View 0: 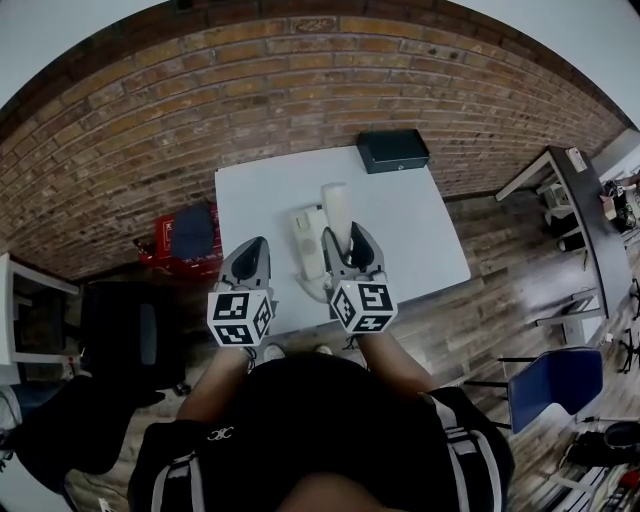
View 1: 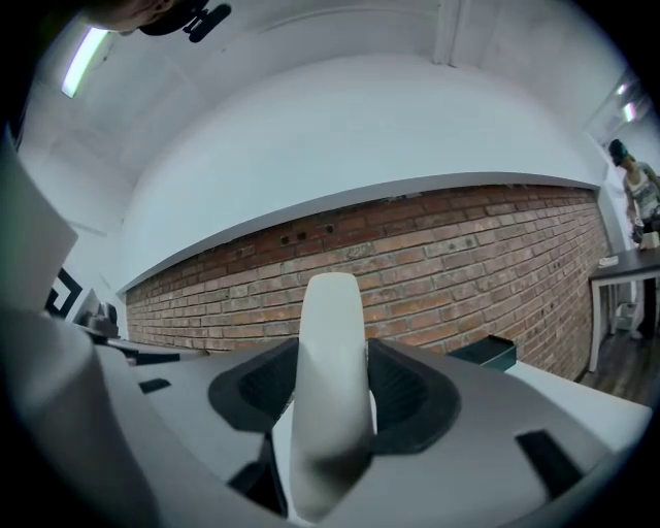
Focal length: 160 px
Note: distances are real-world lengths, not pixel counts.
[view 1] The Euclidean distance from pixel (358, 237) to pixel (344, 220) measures 4 in.
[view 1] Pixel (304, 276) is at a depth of 24 in.
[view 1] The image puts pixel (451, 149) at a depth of 18 in.
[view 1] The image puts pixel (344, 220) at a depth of 24 in.
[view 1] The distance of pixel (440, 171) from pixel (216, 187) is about 38 in.
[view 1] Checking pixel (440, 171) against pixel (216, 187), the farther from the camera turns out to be pixel (216, 187).
